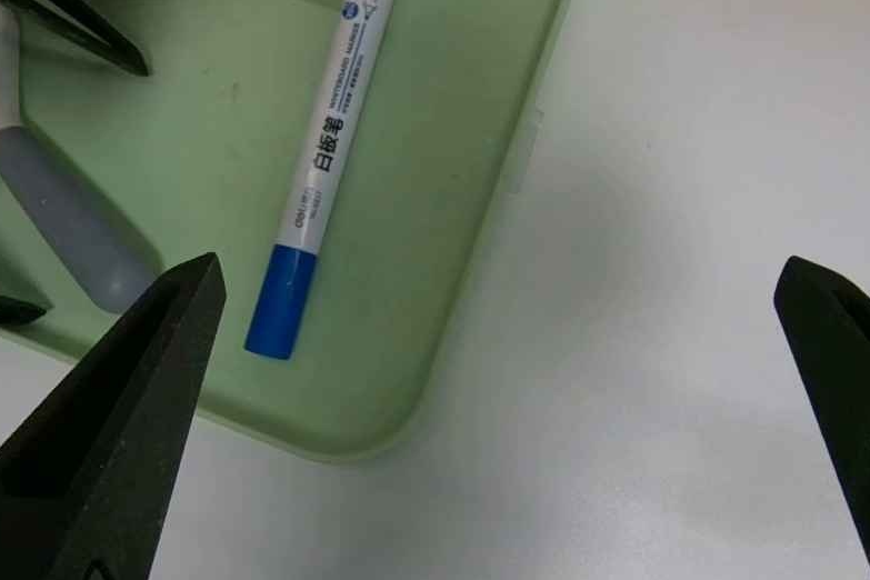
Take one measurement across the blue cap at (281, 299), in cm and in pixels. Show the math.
Actual size ≈ 3.8 cm
Opposite edges: (266, 355), (296, 249)
Apparent size = √((296 - 266)² + (355 - 249)²) = 110 px
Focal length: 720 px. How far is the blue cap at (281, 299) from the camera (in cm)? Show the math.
Distance = focal length × actual size / apparent size = 720 × 3.8 / 110 = 24.9 cm
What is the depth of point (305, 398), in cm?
25.7
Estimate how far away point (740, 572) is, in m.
0.23
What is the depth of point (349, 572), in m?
0.25
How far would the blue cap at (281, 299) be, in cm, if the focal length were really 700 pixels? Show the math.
Distance = focal length × actual size / apparent size = 700 × 3.8 / 110 = 24.2 cm
